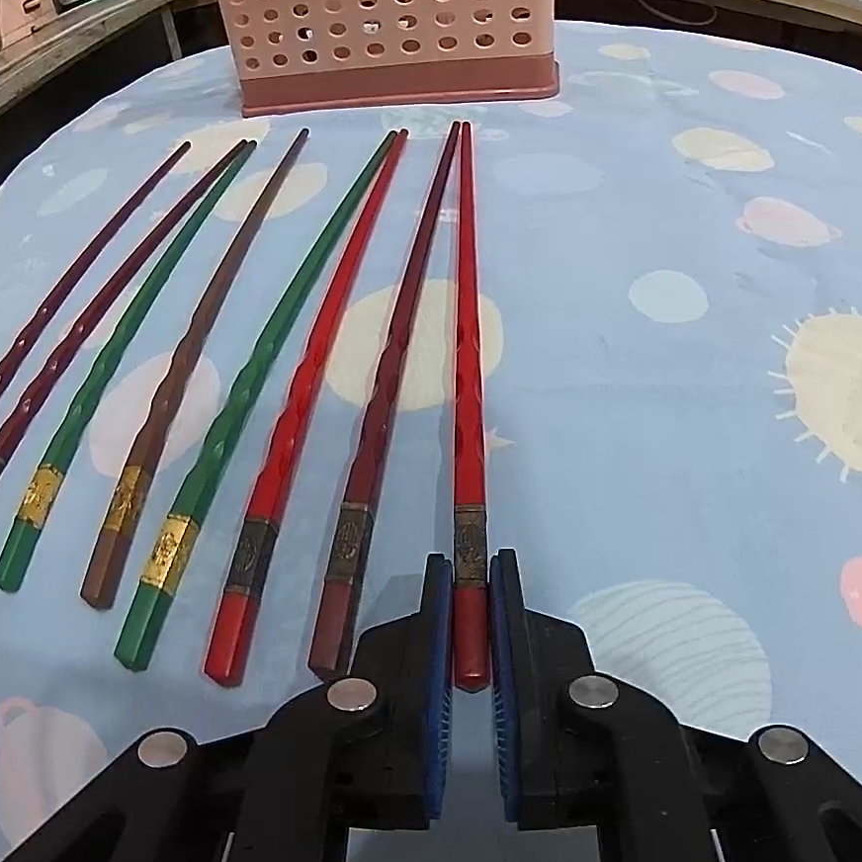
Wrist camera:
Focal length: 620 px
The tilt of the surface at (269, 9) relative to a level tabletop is 89 degrees.
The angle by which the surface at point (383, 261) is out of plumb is 90 degrees.
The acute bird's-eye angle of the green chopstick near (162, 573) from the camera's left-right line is 67 degrees.
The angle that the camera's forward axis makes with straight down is 38 degrees.
